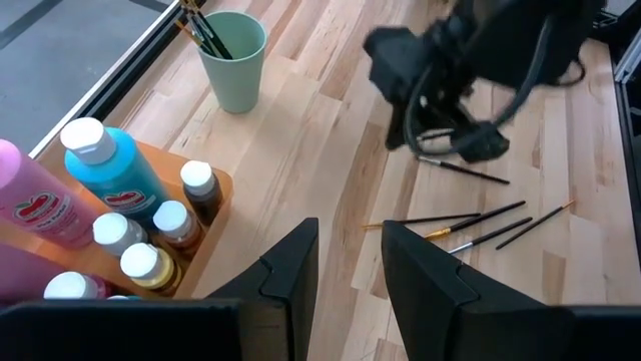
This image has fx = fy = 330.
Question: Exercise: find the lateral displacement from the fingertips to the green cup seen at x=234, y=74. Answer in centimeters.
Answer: Maybe 11.2 centimeters left.

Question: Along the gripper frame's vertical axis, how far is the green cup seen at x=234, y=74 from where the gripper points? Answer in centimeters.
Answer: It's 4.6 centimeters up.

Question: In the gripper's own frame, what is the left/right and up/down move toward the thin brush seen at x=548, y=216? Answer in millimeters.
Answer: Go 298 millimeters right and 137 millimeters down.

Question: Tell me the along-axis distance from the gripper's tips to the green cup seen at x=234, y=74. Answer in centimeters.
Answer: 29.6 centimeters ahead.

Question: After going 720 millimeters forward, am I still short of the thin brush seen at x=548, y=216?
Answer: No.

